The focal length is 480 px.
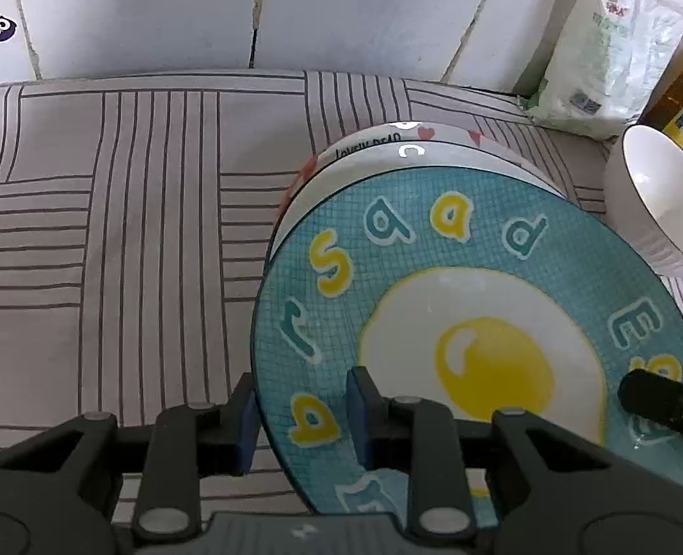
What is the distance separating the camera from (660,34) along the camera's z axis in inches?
10.90

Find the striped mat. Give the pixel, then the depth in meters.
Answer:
(52, 233), 0.219 meters

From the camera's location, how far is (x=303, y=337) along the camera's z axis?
0.16 m

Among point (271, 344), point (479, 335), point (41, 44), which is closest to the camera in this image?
point (271, 344)

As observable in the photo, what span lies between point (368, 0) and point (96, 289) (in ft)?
0.78

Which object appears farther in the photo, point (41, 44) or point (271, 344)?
point (41, 44)

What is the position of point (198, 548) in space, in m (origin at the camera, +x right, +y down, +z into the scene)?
(-0.019, 0.037, 0.056)

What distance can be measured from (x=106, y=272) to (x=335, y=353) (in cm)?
13.0

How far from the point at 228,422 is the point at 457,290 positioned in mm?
122

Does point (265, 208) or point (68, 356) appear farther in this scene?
point (265, 208)

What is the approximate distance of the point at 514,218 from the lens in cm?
20.8

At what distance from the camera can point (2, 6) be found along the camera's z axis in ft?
0.65

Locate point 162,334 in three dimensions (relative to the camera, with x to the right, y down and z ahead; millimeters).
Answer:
(-84, 27, 215)

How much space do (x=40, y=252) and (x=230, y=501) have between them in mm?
157

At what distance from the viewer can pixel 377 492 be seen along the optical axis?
0.14m

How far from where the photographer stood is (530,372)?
0.19 m

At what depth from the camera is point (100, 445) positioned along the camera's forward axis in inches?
3.05

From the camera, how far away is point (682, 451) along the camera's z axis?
149 mm
